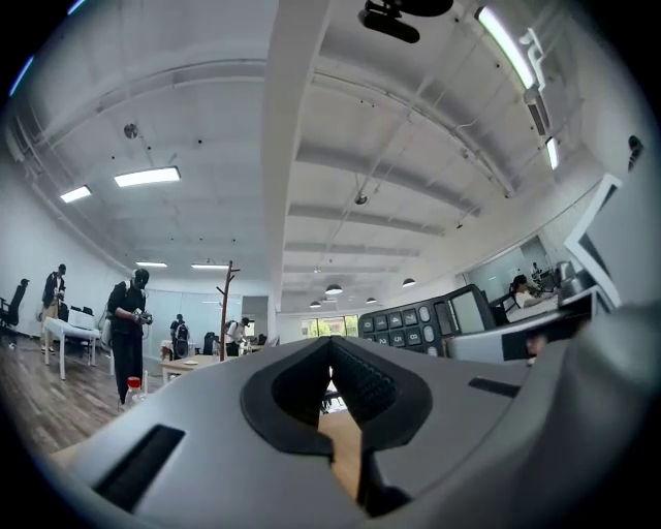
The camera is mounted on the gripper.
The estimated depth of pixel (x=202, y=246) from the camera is 167.2 in.
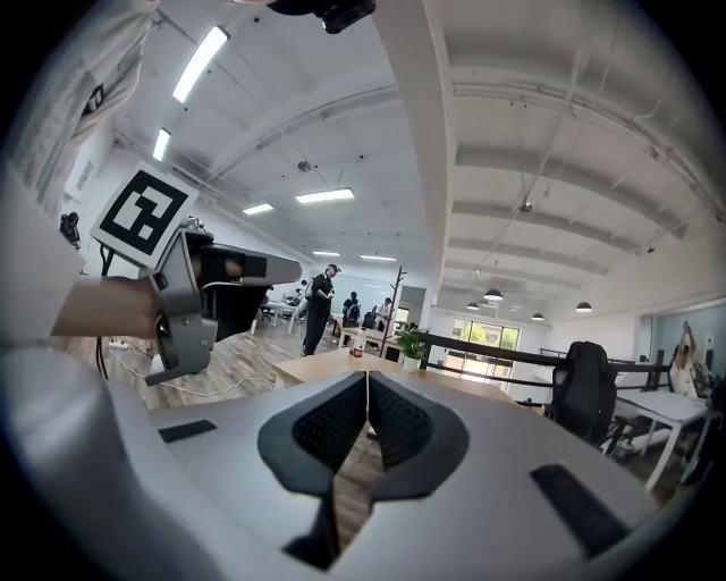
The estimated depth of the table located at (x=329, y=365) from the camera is 33.7 in.
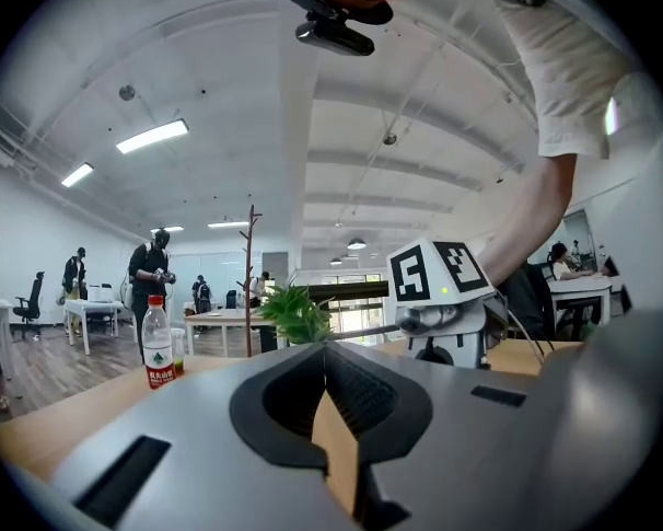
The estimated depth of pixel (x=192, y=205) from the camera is 161.5 in.
